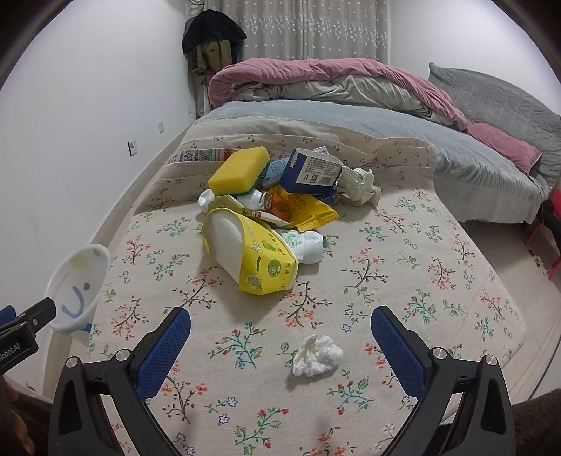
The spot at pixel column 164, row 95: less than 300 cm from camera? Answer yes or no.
Yes
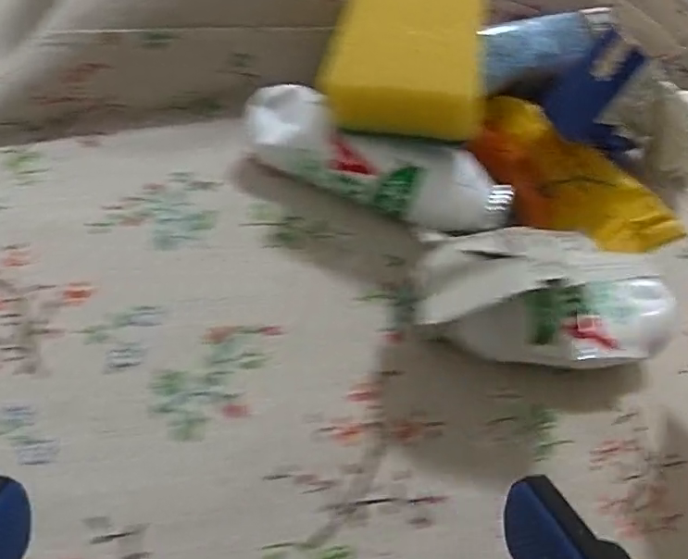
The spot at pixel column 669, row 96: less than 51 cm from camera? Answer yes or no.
Yes
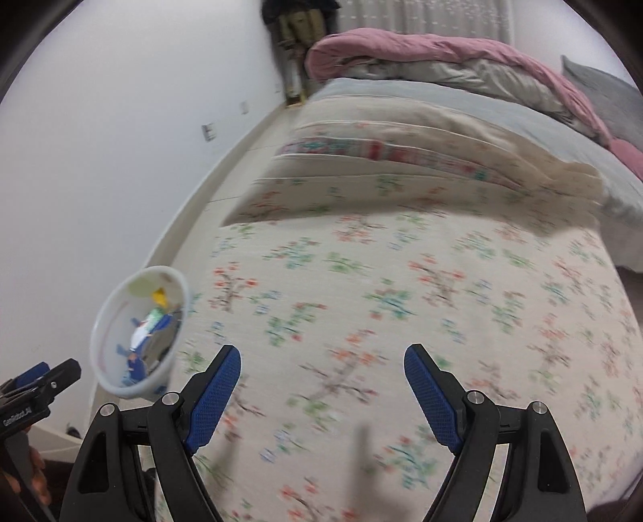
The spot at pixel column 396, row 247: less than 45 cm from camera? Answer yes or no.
Yes
